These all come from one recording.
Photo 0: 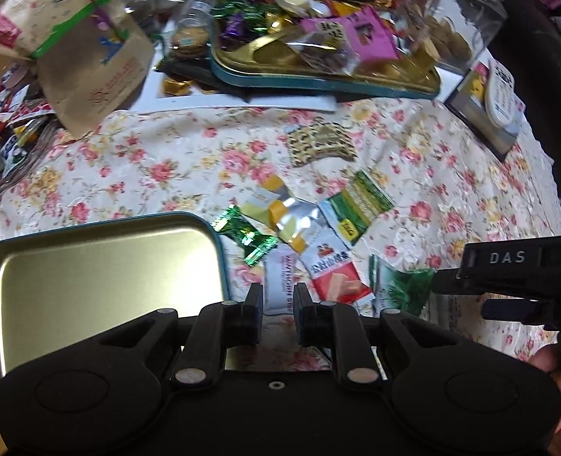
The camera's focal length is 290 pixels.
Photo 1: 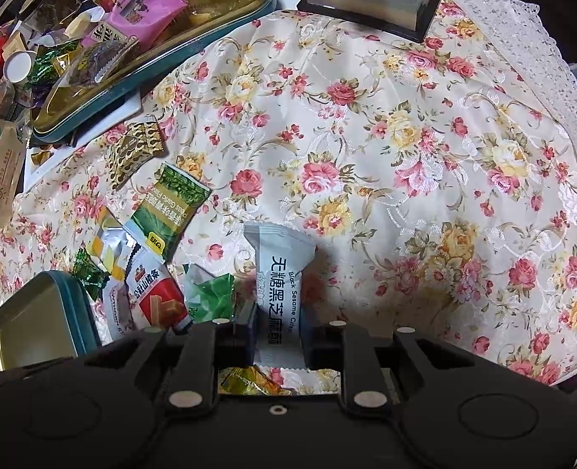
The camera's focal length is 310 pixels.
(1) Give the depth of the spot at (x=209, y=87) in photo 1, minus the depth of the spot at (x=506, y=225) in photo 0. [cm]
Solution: -5.6 cm
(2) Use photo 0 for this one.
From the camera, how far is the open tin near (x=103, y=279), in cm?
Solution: 24.8 cm
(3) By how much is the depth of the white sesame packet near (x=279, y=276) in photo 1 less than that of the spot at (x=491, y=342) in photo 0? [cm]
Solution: 11.7 cm
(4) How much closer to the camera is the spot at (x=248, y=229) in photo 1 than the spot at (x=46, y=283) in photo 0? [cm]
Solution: 8.9 cm
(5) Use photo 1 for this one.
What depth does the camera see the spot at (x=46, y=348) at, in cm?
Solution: 28.3 cm
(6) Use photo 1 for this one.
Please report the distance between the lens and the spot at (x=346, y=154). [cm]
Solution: 22.3 cm
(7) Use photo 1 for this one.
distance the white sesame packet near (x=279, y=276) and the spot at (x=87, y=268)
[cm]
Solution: 22.9 cm
